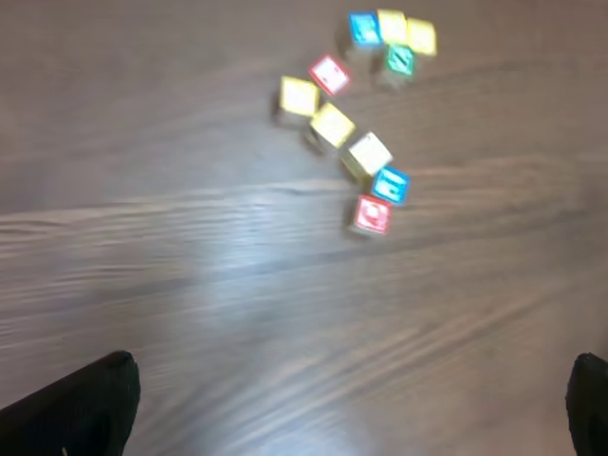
How much is the width of the small wooden block at (373, 214)? Don't use digits. three centimetres
How wide is the yellow block at (333, 126), so I know how far to open the claw? Don't use digits. four centimetres
Any idea how wide the blue block at (389, 188) is? Don't use digits. three centimetres
